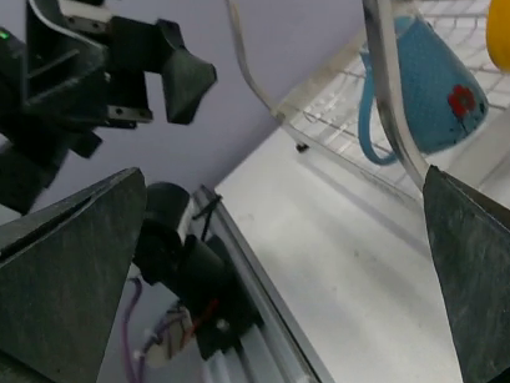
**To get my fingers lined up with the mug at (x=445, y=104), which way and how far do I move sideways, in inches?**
Right by 4.8 in.

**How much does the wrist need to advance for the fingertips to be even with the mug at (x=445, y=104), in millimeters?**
Around 185 mm.

